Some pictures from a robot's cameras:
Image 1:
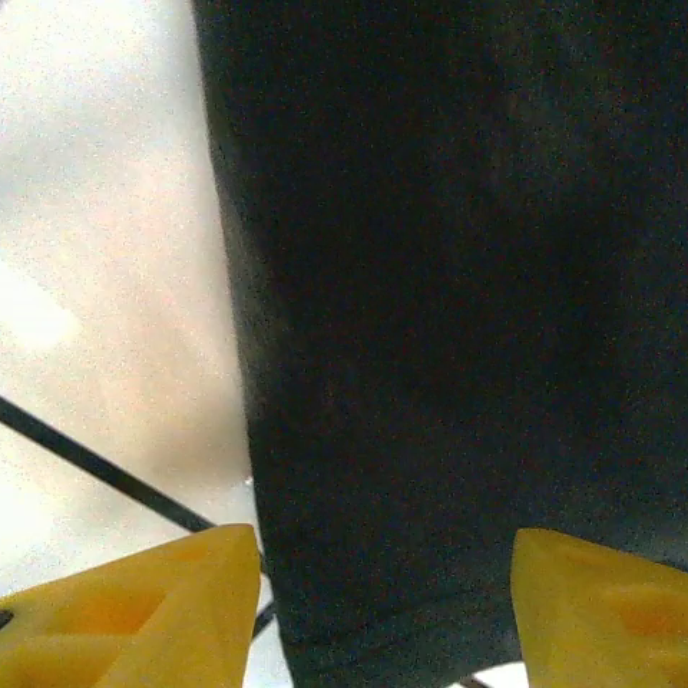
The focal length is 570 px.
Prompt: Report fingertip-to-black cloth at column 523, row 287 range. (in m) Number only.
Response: 0.053

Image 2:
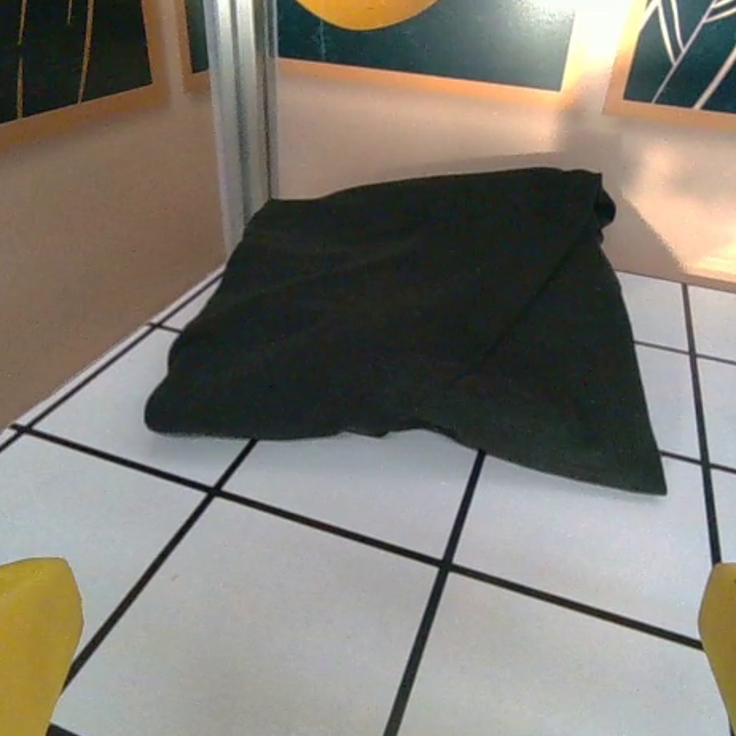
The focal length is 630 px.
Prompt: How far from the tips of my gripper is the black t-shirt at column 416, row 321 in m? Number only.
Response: 0.215

